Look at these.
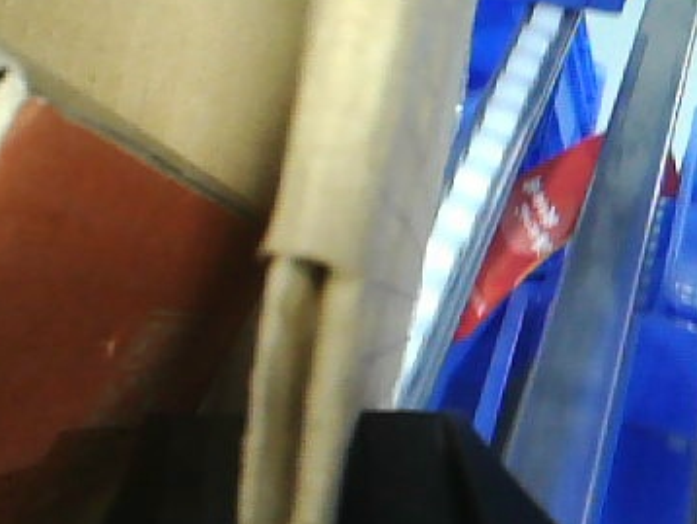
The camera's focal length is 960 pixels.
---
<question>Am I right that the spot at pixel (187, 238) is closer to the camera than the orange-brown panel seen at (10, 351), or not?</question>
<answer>nope</answer>
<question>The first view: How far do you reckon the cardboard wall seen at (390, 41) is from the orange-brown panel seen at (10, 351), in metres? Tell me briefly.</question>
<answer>Just about 0.053 meters.</answer>
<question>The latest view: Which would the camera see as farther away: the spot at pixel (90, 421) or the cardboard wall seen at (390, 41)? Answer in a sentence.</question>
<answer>I'd go with the spot at pixel (90, 421).</answer>
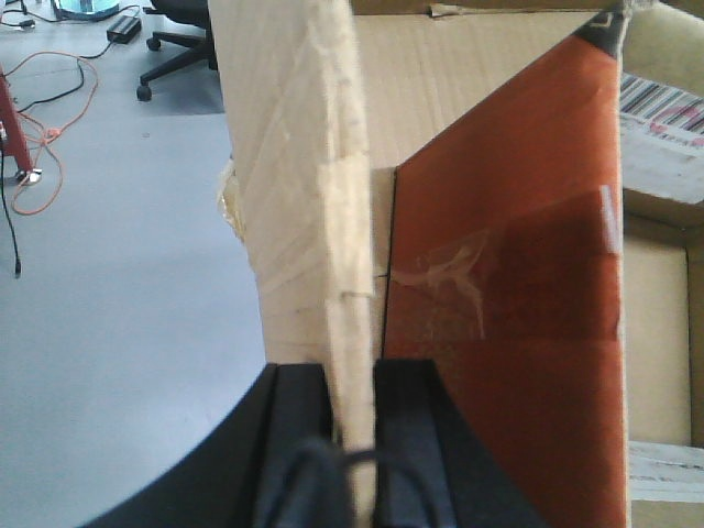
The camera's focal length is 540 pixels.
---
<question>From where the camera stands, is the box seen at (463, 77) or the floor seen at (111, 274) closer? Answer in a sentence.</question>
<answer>The box is closer to the camera.</answer>
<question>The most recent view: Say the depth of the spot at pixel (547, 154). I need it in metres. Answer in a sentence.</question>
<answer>The depth is 0.174 meters.</answer>
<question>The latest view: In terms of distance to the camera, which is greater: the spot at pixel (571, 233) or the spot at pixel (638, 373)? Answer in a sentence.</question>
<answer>The spot at pixel (638, 373), it's more distant.</answer>
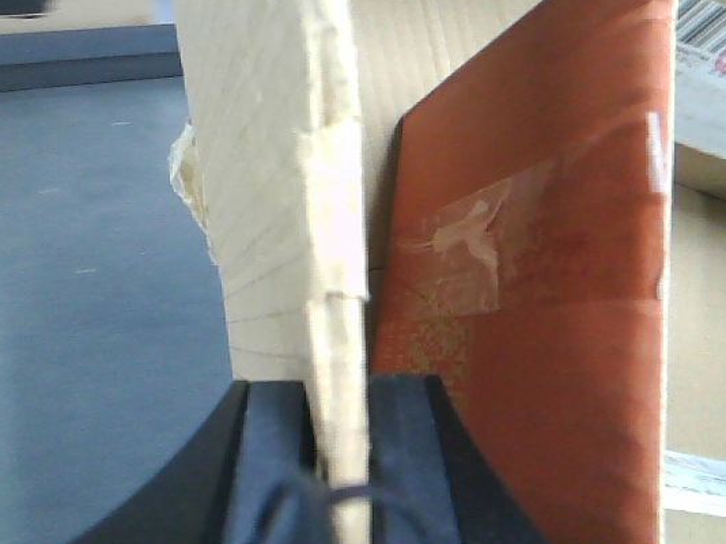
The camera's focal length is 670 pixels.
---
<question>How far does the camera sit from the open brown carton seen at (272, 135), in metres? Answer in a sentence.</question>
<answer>It's roughly 0.100 meters from the lens.</answer>
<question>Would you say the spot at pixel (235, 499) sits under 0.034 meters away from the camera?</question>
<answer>nope</answer>
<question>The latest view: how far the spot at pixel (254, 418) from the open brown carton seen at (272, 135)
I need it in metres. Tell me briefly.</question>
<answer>About 0.041 meters apart.</answer>
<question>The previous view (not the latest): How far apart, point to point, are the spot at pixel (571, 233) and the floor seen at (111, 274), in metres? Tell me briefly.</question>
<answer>Estimated: 1.089 meters.</answer>
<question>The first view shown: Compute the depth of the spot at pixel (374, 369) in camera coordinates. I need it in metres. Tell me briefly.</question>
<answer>About 0.109 meters.</answer>
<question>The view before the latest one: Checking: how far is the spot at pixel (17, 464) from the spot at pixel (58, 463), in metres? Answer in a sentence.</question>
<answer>The distance is about 0.081 meters.</answer>
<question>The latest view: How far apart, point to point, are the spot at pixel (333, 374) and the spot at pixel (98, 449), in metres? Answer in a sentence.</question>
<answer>My estimate is 0.498 meters.</answer>
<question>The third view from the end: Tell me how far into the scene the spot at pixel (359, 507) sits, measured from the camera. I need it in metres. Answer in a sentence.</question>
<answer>The camera is 0.092 meters from the spot at pixel (359, 507).</answer>
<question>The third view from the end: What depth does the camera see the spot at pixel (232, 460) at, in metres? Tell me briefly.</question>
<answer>0.095 meters, roughly.</answer>
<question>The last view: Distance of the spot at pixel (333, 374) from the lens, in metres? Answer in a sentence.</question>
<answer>I'd say 0.086 meters.</answer>
